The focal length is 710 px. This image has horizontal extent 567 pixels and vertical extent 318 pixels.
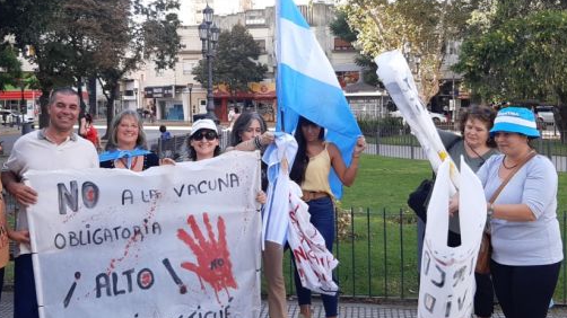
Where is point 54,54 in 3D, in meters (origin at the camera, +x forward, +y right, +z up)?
(29.73, -9.80, 4.47)

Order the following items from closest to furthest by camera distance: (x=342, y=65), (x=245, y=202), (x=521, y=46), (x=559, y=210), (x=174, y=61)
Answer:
1. (x=245, y=202)
2. (x=559, y=210)
3. (x=521, y=46)
4. (x=174, y=61)
5. (x=342, y=65)

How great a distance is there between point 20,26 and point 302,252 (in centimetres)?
1859

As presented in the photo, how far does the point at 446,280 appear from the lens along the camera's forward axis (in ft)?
11.9

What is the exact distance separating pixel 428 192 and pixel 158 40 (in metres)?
29.7

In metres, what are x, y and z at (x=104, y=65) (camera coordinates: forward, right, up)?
(29.78, -7.65, 3.98)

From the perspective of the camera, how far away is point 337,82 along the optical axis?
519 cm

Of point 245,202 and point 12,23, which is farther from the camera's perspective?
point 12,23

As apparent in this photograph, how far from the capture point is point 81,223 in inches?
161

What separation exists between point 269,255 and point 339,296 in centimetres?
170

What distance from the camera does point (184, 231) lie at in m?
4.47

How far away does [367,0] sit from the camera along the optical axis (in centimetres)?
3624

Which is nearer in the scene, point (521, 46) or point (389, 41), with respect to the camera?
point (521, 46)

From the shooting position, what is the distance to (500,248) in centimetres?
405

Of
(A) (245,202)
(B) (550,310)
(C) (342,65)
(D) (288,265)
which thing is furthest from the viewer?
(C) (342,65)

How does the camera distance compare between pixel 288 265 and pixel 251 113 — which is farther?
pixel 288 265

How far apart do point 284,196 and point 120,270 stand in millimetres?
1267

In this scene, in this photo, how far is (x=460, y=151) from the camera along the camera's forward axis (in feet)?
18.0

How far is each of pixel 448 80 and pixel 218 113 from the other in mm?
20325

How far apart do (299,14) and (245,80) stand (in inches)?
2142

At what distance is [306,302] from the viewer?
547cm

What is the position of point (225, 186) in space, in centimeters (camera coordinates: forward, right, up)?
(466, -38, -18)

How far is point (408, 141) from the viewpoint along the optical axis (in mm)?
28301
